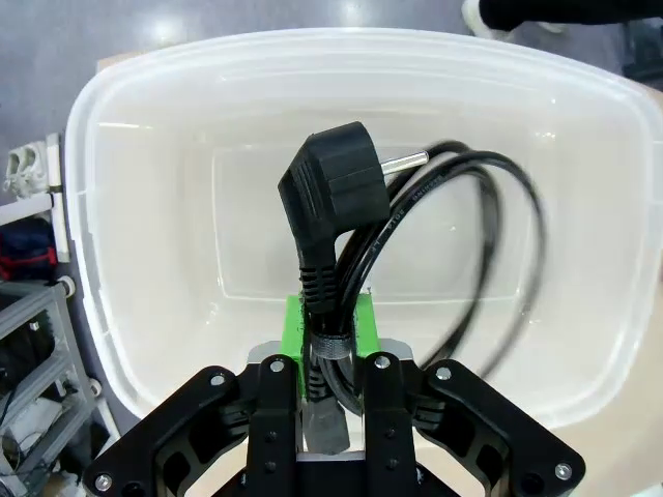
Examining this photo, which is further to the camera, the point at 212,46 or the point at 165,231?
the point at 165,231

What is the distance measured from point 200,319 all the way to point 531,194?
10.77 inches

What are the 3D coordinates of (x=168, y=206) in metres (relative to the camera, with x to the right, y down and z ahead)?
(-0.117, -0.034, 0.252)

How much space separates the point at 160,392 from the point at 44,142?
56.28 inches

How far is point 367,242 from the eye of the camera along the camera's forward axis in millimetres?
135

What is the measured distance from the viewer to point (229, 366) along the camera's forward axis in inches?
10.23

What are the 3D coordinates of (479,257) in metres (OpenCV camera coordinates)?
(0.113, 0.002, 0.271)

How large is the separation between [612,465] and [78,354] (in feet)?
5.63

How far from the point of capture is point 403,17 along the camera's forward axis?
0.93 metres

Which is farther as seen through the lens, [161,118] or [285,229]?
[285,229]

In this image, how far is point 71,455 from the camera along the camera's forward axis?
1.36m

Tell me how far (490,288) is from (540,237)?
0.188 ft

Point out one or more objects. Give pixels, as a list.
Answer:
- clear plastic bin (105, 206)

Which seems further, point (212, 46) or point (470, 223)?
point (470, 223)

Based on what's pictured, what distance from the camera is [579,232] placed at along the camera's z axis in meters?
0.23

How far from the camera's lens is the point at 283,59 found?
0.16m

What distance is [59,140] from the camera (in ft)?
3.71

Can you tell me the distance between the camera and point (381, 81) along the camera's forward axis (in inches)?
7.73
